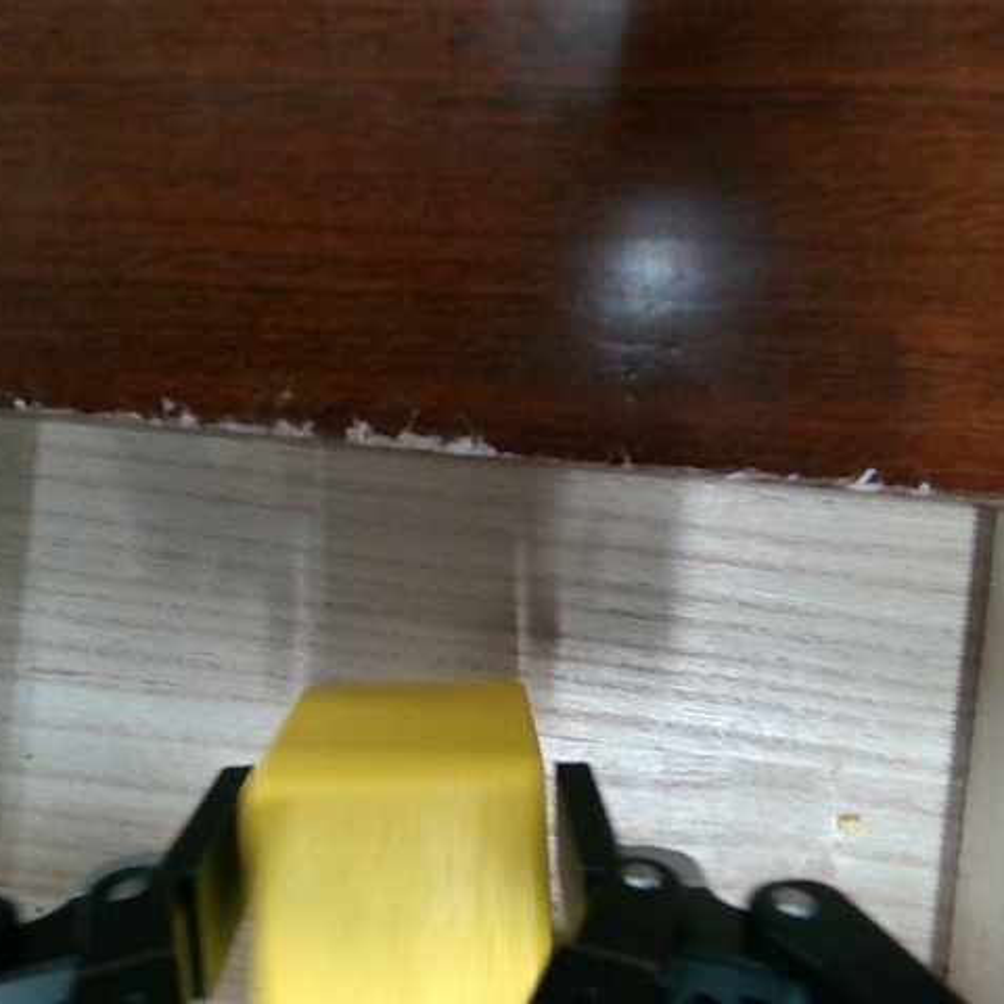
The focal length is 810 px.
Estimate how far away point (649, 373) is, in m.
0.11
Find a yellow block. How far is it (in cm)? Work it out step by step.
Pixel: (392, 837)
Opposite edges: (241, 850), (547, 840)
Size in the image = sqrt((547 - 241)^2 + (850 - 840)^2) = 306 px
True size: about 5.0 cm
Depth = focal length * true size / size in the image = 810 * 5.0 / 306 = 13.2 cm
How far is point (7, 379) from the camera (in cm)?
11.3
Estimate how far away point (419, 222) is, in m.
0.11
